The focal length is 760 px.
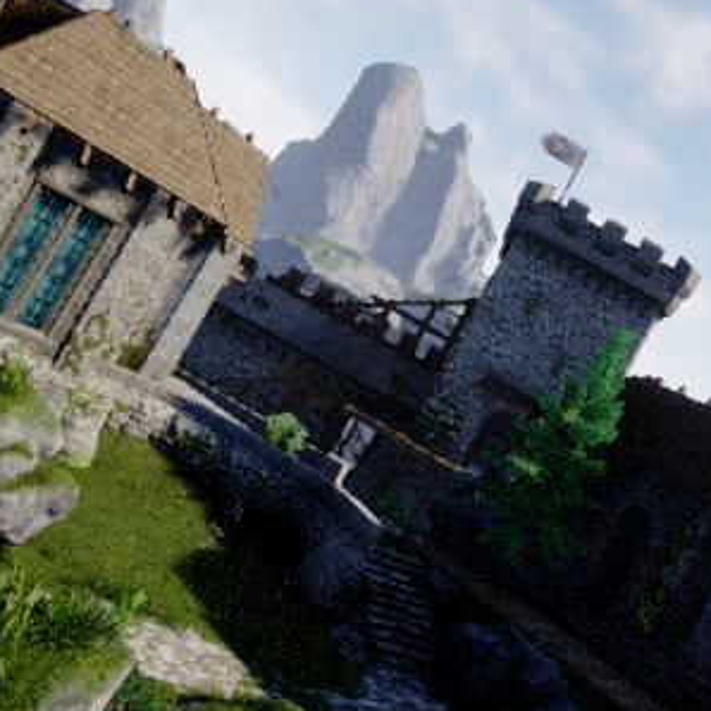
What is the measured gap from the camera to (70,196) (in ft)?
68.2

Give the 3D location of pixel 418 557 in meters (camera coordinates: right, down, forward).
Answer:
(2.12, 6.36, 24.04)

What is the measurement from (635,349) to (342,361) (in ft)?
58.6

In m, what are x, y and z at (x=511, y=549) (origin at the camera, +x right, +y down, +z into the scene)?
(5.16, 6.30, 24.24)

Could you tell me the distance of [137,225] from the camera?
21.8m

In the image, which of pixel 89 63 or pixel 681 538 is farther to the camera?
pixel 681 538

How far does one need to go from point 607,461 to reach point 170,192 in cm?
1702

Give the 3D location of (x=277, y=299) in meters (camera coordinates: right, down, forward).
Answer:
(-4.36, -3.40, 47.66)

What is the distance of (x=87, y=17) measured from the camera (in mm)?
21006

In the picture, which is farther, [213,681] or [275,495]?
[275,495]

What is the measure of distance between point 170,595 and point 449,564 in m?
9.86

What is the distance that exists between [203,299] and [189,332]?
1.23 meters

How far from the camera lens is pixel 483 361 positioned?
44.9 m

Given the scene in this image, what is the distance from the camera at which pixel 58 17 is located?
22363 mm

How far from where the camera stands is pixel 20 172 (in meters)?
20.0

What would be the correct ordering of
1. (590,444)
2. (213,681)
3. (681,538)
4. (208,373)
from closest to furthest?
1. (213,681)
2. (681,538)
3. (590,444)
4. (208,373)

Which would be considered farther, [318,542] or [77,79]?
[318,542]

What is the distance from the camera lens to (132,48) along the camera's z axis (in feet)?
71.7

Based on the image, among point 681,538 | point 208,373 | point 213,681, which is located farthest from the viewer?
point 208,373

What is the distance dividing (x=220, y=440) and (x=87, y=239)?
7.32 m

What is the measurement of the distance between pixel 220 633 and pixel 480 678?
7004 mm

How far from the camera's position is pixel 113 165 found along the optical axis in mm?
21215

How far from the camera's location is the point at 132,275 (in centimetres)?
2218
